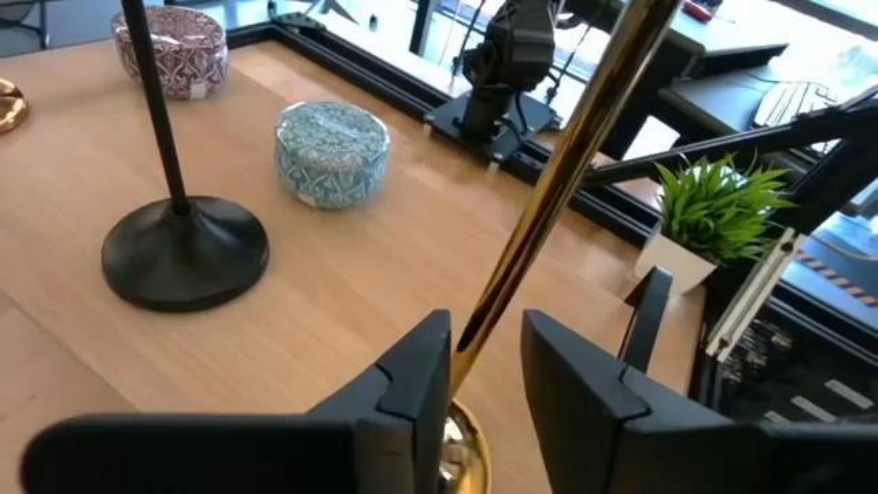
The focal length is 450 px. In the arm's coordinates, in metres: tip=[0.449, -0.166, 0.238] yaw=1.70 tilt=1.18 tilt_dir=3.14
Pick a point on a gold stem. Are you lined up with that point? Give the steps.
Gold stem: pixel (641, 26)
Going straight down, the gripper lands at: (484, 328)
Error right in the picture ≈ -0.008 m (as if seen from straight overhead; perspective puts the point's pixel right of the landing spot)
Error up in the picture ≈ -0.008 m (as if seen from straight overhead; perspective puts the point's pixel above the landing spot)
Picture right, in the arm's axes = (cos(yaw), sin(yaw)) = (cos(1.70), sin(1.70)) = (-0.129, 0.992)
Picture up, in the arm's axes = (-sin(yaw), cos(yaw)) = (-0.992, -0.129)
Move = error right × picture right + error up × picture up = -0.008 × (-0.129, 0.992) + (-0.008) × (-0.992, -0.129) = (0.009, -0.007) m
New position = tip + move = (0.449, -0.166) + (0.009, -0.007) = (0.458, -0.173) m
Length of the move = √(0.009² + (-0.007)²) = 0.011 m
Lined up (within 0.02 m)? 0.011 < 0.02, so yes
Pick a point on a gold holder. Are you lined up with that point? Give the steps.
Gold holder: pixel (17, 104)
Going straight down, the gripper lands at: (484, 328)
Error right in the picture ≈ -0.229 m
Error up in the picture ≈ 0.166 m
Picture right, in the arm's axes = (cos(yaw), sin(yaw)) = (cos(1.70), sin(1.70)) = (-0.129, 0.992)
Picture up, in the arm's axes = (-sin(yaw), cos(yaw)) = (-0.992, -0.129)
Move = error right × picture right + error up × picture up = -0.229 × (-0.129, 0.992) + 0.166 × (-0.992, -0.129) = (-0.135, -0.249) m
New position = tip + move = (0.449, -0.166) + (-0.135, -0.249) = (0.314, -0.415) m
Length of the move = √((-0.135)² + (-0.249)²) = 0.283 m
Lined up (within 0.02 m)? 0.283 ≥ 0.02, so no
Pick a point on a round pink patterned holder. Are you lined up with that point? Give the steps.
Round pink patterned holder: pixel (190, 48)
Going straight down, the gripper lands at: (484, 328)
Error right in the picture ≈ -0.154 m
Error up in the picture ≈ 0.211 m
Picture right, in the arm's axes = (cos(yaw), sin(yaw)) = (cos(1.70), sin(1.70)) = (-0.129, 0.992)
Picture up, in the arm's axes = (-sin(yaw), cos(yaw)) = (-0.992, -0.129)
Move = error right × picture right + error up × picture up = -0.154 × (-0.129, 0.992) + 0.211 × (-0.992, -0.129) = (-0.189, -0.180) m
New position = tip + move = (0.449, -0.166) + (-0.189, -0.180) = (0.260, -0.346) m
Length of the move = √((-0.189)² + (-0.180)²) = 0.261 m
Lined up (within 0.02 m)? 0.261 ≥ 0.02, so no
